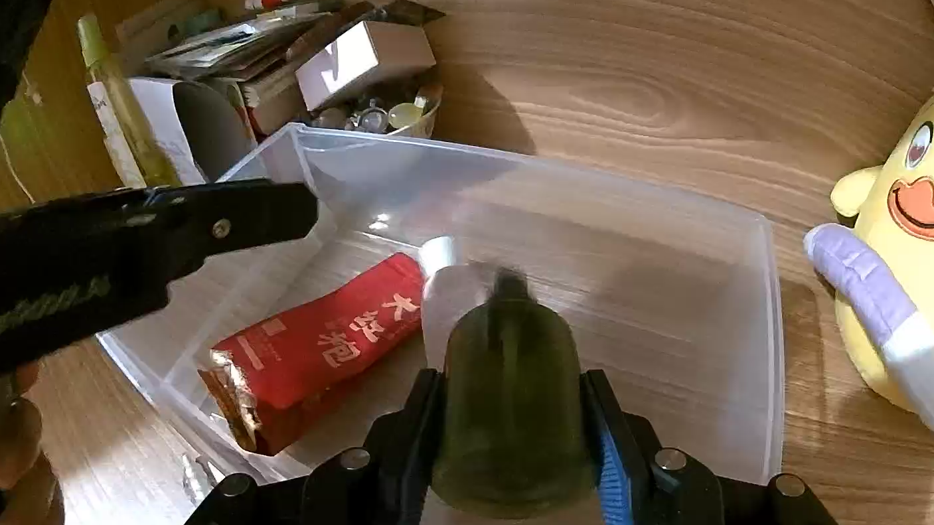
> To push the red packet at (324,346) off the nearer of the photo's left and right edges, which side of it do I poke, left or right?
right
> If a grayscale depth render shows close things white and distant things black, which would be whiter, the red packet at (324,346) or the dark green bottle at (510,405)?
the dark green bottle
> Suppose something hits the dark green bottle at (510,405) on the side next to the red packet at (324,346). Does the dark green bottle at (510,405) move left or right in the image?
right
> If the lens is focused on the dark green bottle at (510,405), should I tell the photographer to turn the focus nearer or farther to sharpen the red packet at (324,346)?
farther
> Working up from the photo's lower edge, would the dark green bottle at (510,405) be met later than the white cap at (437,255)?
no
> Looking from the bottom of the picture upward, is the red packet at (324,346) seen earlier than the white cap at (437,255)?
yes
